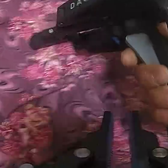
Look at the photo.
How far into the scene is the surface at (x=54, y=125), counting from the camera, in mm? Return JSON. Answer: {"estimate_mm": 215}
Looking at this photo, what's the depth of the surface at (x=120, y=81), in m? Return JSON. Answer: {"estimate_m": 0.252}
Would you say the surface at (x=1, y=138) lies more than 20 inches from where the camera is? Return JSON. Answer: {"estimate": false}
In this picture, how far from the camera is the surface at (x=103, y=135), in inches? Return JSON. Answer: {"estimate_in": 3.8}
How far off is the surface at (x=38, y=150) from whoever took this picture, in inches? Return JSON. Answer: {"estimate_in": 7.7}
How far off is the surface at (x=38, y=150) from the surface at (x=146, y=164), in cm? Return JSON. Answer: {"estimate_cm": 15.0}
